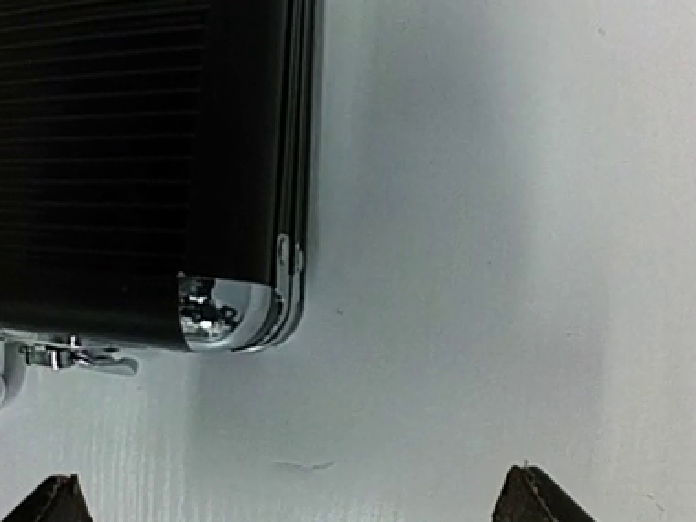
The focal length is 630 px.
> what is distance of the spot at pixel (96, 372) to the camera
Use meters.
Approx. 0.190 meters
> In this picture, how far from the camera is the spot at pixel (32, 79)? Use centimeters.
Approx. 13.4 centimeters
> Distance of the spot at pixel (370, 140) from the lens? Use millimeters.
Approx. 189 millimeters
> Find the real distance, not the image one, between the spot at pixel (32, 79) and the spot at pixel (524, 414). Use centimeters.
Approx. 16.0 centimeters
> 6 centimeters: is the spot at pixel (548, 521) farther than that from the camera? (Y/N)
Y
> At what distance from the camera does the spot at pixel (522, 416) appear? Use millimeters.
Approx. 176 millimeters
